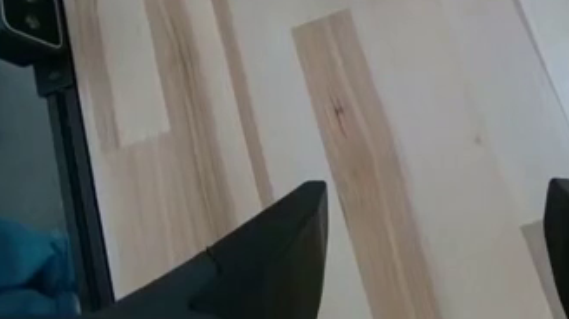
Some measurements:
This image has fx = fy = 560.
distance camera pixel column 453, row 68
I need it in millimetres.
306

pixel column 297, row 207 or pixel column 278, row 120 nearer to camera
pixel column 297, row 207

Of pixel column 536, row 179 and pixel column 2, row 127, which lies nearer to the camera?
pixel column 536, row 179

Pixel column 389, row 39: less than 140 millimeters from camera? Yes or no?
No.

